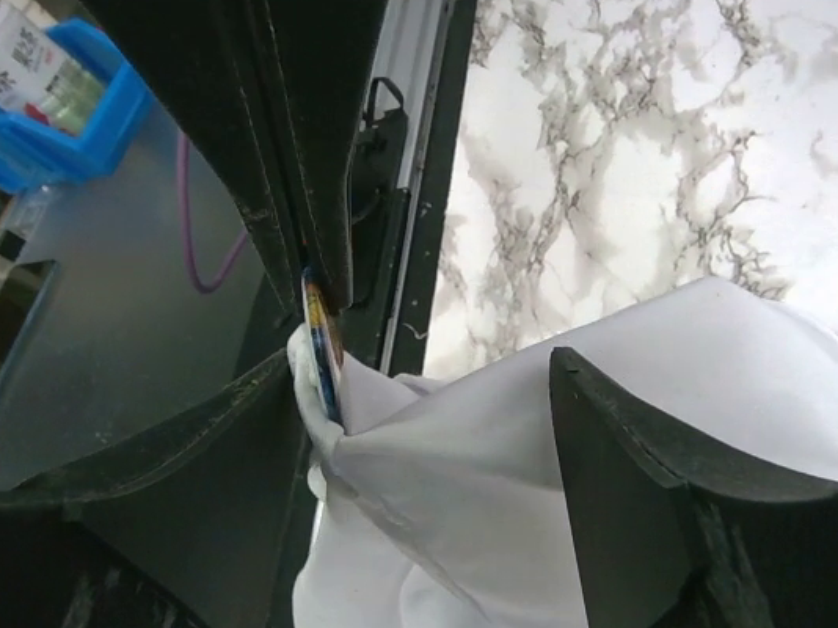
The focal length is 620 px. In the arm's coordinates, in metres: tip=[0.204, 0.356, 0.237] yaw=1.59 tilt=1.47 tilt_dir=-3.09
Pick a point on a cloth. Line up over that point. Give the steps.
Cloth: at (441, 553)
Going straight down, the gripper lands at: (426, 362)
Offset right in the image ≈ 0.000 m
Offset up in the image ≈ -0.041 m
Image right, in the arm's axes = (cos(yaw), sin(yaw)) = (cos(1.59), sin(1.59)) = (-0.019, 1.000)
Image up, in the arm's axes = (-sin(yaw), cos(yaw)) = (-1.000, -0.019)
Move = offset right * image right + offset up * image up = 0.000 * (-0.019, 1.000) + (-0.041) * (-1.000, -0.019) = (0.041, 0.001) m
Target = tip + move = (0.204, 0.356) + (0.041, 0.001) = (0.245, 0.357) m
Length of the move = sqrt(0.041^2 + 0.001^2) = 0.041 m
Already lined up (within 0.02 m)? 0.041 >= 0.02, so no
